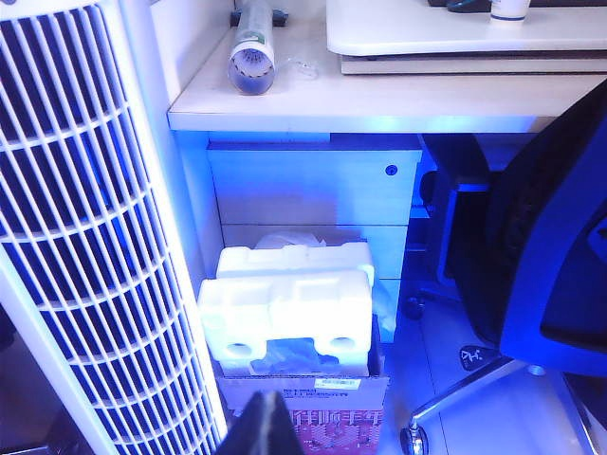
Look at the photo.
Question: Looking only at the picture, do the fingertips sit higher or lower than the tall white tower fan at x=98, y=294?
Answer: Lower

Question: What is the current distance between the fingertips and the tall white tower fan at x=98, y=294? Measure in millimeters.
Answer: Around 373 millimeters

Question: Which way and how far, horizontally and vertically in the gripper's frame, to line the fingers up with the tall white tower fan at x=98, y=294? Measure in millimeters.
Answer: 197 millimeters left, 175 millimeters down

